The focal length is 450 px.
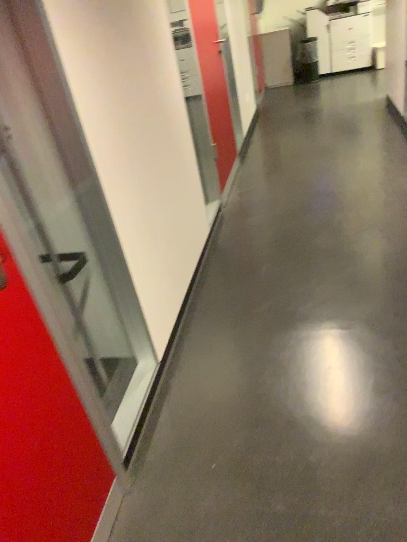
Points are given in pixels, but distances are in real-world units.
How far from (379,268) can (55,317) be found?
5.83 ft

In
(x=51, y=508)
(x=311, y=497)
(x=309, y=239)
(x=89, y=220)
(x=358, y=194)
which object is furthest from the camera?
(x=358, y=194)

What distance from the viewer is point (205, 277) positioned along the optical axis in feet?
8.59

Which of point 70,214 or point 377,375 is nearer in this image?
point 70,214

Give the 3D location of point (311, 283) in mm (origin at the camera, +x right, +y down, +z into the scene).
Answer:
(573, 98, 2367)

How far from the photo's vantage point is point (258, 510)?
139 centimetres

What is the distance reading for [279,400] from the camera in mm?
1750

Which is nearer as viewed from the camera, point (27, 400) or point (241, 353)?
point (27, 400)

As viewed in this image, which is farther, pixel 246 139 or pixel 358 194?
pixel 246 139

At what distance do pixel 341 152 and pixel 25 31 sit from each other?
323 centimetres

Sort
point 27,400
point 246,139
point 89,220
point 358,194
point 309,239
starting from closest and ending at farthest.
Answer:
point 27,400 < point 89,220 < point 309,239 < point 358,194 < point 246,139

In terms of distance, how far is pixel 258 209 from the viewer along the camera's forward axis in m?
3.30

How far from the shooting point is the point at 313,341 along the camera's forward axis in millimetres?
1999

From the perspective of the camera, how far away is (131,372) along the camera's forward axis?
1863 mm

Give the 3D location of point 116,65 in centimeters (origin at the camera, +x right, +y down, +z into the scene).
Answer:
(-33, -78, 175)

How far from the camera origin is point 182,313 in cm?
236

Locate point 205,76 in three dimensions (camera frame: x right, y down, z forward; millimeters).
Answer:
(23, -1384, 3297)

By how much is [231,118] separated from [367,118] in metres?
1.42

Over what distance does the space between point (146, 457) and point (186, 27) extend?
2741 mm

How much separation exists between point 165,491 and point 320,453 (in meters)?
0.54

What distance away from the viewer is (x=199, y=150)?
3123 mm

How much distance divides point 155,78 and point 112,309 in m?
1.19

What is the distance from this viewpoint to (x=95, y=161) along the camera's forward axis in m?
1.52
